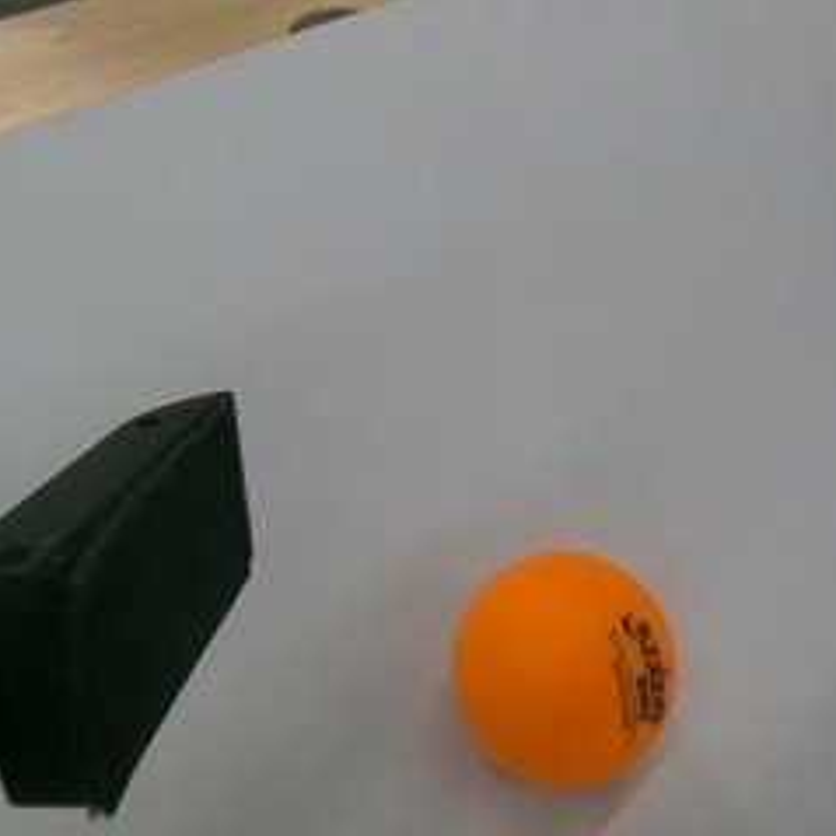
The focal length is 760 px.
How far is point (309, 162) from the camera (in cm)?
23.9
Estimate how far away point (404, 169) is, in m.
0.242
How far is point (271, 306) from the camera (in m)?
0.203
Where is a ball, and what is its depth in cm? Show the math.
Pixel: (568, 669)
Edge pixels: (564, 550), (564, 785)
Apparent span = 785 − 550 = 235 px
Physical span ≈ 3.9 cm
Depth = focal length × physical span ÷ apparent span = 760 × 3.9 ÷ 235 = 12.6 cm
